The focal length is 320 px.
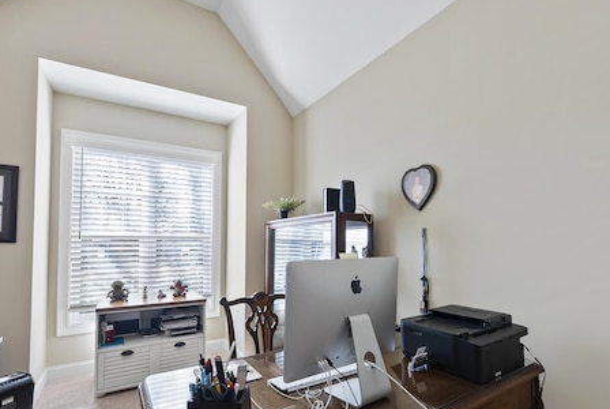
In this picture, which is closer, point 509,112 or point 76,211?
point 509,112

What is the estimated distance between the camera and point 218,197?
369cm

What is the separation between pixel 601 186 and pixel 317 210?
204 centimetres

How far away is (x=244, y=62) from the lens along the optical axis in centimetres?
342

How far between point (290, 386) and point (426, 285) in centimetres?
126

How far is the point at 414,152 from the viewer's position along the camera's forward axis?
7.33 feet

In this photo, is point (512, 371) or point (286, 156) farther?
point (286, 156)

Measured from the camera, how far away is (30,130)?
2.36 metres

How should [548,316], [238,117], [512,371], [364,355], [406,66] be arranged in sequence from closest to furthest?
[364,355], [512,371], [548,316], [406,66], [238,117]

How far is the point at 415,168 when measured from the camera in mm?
2184

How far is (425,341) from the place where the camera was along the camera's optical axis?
1.32 meters

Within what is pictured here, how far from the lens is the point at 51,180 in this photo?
2837 mm

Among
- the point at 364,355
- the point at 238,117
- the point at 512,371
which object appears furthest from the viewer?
the point at 238,117

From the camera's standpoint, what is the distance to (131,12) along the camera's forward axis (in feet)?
9.44

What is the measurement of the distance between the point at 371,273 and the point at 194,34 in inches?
120

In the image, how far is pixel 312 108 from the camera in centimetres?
334

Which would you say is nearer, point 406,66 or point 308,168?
point 406,66

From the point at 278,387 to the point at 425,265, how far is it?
4.41 ft

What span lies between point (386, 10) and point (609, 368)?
7.70 ft

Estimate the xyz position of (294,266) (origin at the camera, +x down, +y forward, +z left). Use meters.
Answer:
(0.19, 0.94, 0.03)

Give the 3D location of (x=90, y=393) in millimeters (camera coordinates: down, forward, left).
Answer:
(1596, 2398, 1814)

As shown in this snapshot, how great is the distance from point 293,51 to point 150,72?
1.31 meters

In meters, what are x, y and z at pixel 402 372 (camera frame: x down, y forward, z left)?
(0.68, 1.23, -0.39)
